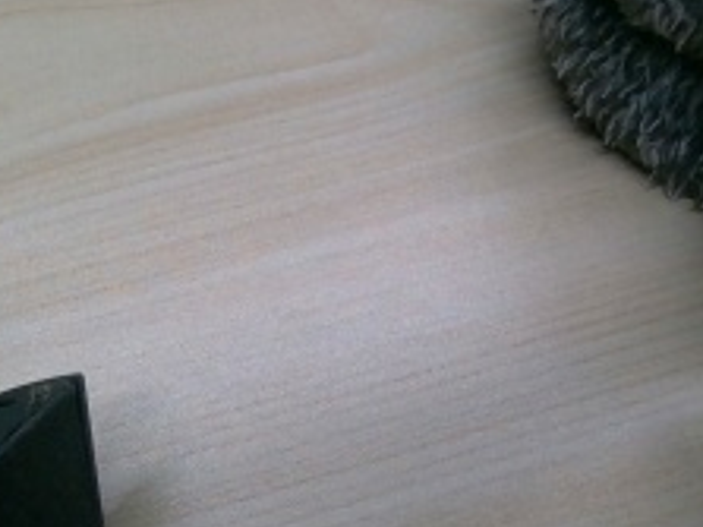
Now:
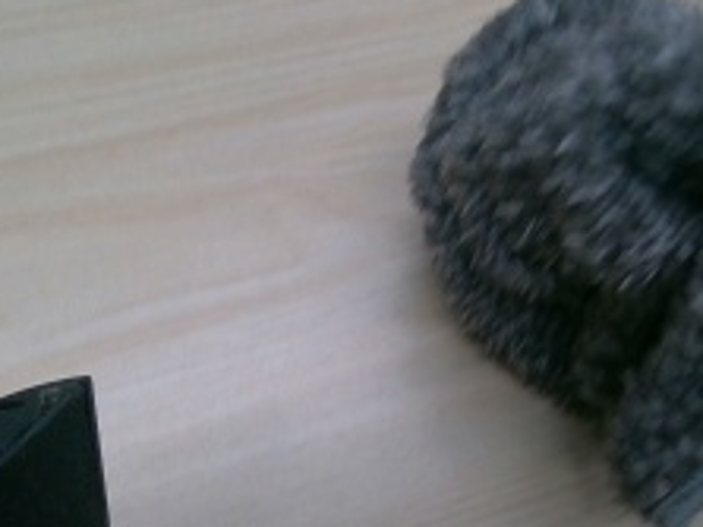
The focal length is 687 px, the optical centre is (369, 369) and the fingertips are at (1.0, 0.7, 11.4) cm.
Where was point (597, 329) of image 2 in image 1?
out of view
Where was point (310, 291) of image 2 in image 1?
[378, 81]
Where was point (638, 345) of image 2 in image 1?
out of view
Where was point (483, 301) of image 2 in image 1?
[610, 61]
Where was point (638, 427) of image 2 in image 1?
out of view
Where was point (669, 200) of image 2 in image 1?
out of view
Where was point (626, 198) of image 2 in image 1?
out of view
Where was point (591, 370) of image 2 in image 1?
out of view
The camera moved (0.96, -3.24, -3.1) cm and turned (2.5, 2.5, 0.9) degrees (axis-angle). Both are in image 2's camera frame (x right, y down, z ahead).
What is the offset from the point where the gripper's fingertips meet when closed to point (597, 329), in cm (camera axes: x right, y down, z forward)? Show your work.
Match in image 1: out of view, so can't triangulate
Depth by eye ≈ 13.3 cm
Right of the camera = (x − centre x) × depth / focal length = (597 − 369) × 13.3 / 687 = 4.4 cm
Down from the camera = (y − centre y) × depth / focal length = (329 − 369) × 13.3 / 687 = -0.8 cm
Offset = (right, down, depth) − fingertips = (4.4, -0.8, 13.3) − (1.0, 0.7, 11.4) = (3.4, -1.5, 1.9) cm
Between the fingers? no
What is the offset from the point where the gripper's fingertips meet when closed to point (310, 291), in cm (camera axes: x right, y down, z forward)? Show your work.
Match in image 1: (378, 81)
Lens distortion: small
With the camera's turn undone = (378, 81) rotated by (-2.5, -2.5, -0.9) degrees = (344, 116)
Shift in y = 116 − 291 = -175 px
Pixels from centre = 116 − 369 = -253 px
Depth = (focal length × move down − pixels from centre × move ahead) / shift = (687 × (-3.24) − (-253) × (-3.1)) / (-175) = (-2225.88 − 784.3) / (-175) = -3010.18 / (-175) = 17.2 cm
Right of the camera = (x − centre x) × depth / focal length = (310 − 369) × 17.2 / 687 = -1.5 cm
Down from the camera = (y − centre y) × depth / focal length = (291 − 369) × 17.2 / 687 = -2.0 cm
Offset = (right, down, depth) − fingertips = (-1.5, -2.0, 17.2) − (1.0, 0.7, 11.4) = (-2.5, -2.7, 5.8) cm
Between the fingers? no
